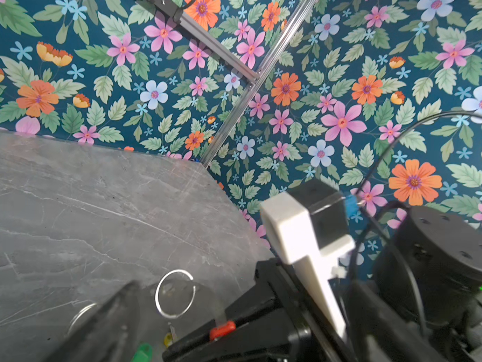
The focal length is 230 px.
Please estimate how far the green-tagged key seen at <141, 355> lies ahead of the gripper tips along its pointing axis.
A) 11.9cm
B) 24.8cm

A

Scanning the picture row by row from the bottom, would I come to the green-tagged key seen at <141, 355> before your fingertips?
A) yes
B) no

A

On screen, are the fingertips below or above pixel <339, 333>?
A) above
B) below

A

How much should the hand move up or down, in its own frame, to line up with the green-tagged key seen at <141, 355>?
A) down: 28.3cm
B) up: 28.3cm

A

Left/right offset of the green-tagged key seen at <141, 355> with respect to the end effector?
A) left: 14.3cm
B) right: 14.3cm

A

